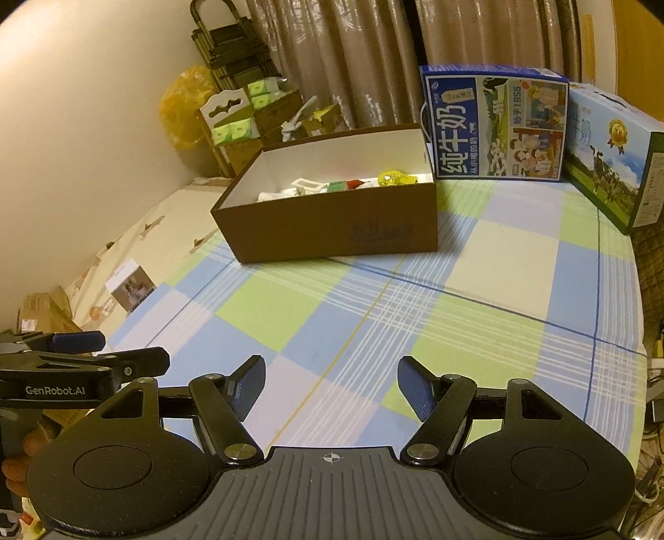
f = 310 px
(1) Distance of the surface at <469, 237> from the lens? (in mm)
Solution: Close to 448 mm.
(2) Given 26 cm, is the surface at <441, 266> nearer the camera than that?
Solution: no
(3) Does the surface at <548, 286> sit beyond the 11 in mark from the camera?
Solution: yes
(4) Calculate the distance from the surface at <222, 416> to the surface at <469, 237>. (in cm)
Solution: The distance is about 46.1 cm.
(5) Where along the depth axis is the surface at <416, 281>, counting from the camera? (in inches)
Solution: The depth is 16.3 in.
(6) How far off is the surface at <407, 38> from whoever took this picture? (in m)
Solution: That's 1.127 m.
